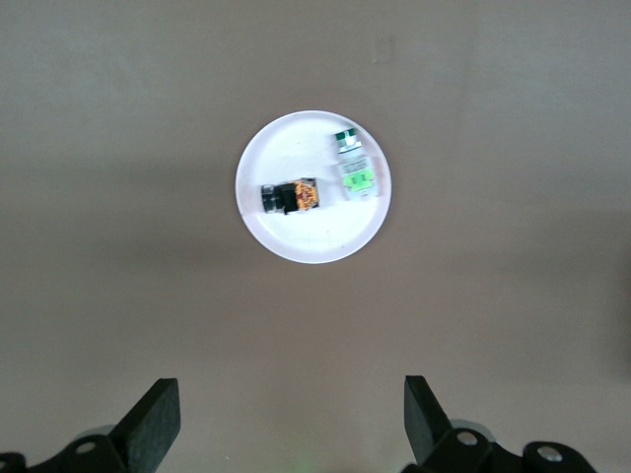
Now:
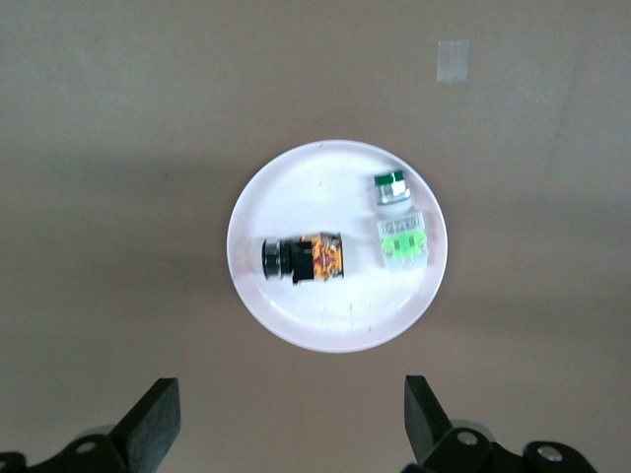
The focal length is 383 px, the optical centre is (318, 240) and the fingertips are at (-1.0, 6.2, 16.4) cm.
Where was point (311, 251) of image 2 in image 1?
[295, 189]
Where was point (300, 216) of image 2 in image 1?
[286, 167]
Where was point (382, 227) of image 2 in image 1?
[342, 168]
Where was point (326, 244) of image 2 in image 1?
[305, 184]
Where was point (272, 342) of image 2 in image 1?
[273, 261]
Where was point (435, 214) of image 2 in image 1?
[380, 158]
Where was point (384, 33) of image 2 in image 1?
[334, 32]
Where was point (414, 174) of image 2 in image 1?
[362, 131]
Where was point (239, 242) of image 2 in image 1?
[244, 189]
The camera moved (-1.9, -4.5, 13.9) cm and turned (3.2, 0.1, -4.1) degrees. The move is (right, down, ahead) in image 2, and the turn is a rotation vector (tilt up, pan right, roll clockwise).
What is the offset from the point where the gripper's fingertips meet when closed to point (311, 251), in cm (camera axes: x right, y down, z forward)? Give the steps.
Match in image 1: (295, 189)
Lens distortion: small
Without the rotation = (295, 189) rotated by (-3.2, -0.1, 4.1) degrees = (297, 209)
Parallax in y = 209 − 251 = -42 px
Pixels from centre = 209 − 240 = -31 px
Depth = (focal length × move down − pixels from centre × move ahead) ÷ parallax = (383 × (-4.5) − (-31) × 13.9) ÷ (-42) = (-1723.5 − (-430.9)) ÷ (-42) = -1292.6 ÷ (-42) = 30.8 cm
Right of the camera = (x − centre x) × depth ÷ focal length = (311 − 318) × 30.8 ÷ 383 = -0.6 cm
Down from the camera = (y − centre y) × depth ÷ focal length = (251 − 240) × 30.8 ÷ 383 = 0.9 cm
Offset = (right, down, depth) − fingertips = (-0.6, 0.9, 30.8) − (-1.0, 6.2, 16.4) = (0.4, -5.3, 14.4) cm
Between the fingers? no
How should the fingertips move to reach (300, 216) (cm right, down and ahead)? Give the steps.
Match in image 1: (286, 167)
Lens distortion: small
Without the rotation = (286, 167) rotated by (-3.2, -0.1, 4.1) degrees = (290, 187)
Parallax in y = 187 − 216 = -29 px
Pixels from centre = 187 − 240 = -53 px
Depth = (focal length × move down − pixels from centre × move ahead) ÷ parallax = (383 × (-4.5) − (-53) × 13.9) ÷ (-29) = (-1723.5 − (-736.7)) ÷ (-29) = -986.8 ÷ (-29) = 34.0 cm
Right of the camera = (x − centre x) × depth ÷ focal length = (300 − 318) × 34.0 ÷ 383 = -1.6 cm
Down from the camera = (y − centre y) × depth ÷ focal length = (216 − 240) × 34.0 ÷ 383 = -2.1 cm
Offset = (right, down, depth) − fingertips = (-1.6, -2.1, 34.0) − (-1.0, 6.2, 16.4) = (-0.6, -8.3, 17.6) cm
Between the fingers? no
